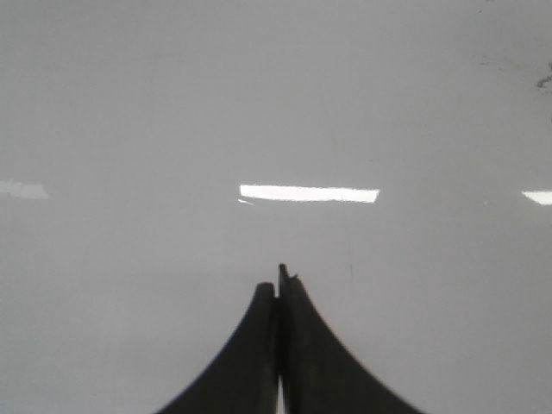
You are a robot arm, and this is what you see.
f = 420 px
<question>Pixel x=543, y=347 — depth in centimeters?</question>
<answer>35.4 cm from the camera.</answer>
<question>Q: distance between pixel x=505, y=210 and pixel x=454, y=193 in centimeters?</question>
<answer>Just about 4.5 cm.</answer>
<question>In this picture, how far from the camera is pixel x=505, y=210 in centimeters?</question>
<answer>36.3 cm, roughly.</answer>
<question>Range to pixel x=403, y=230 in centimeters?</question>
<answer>Approximately 36.1 cm.</answer>
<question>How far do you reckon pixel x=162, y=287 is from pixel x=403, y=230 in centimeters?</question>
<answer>Straight line: 20.8 cm.</answer>
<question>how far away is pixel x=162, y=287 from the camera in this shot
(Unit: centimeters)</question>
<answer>Somewhere near 35.7 cm.</answer>
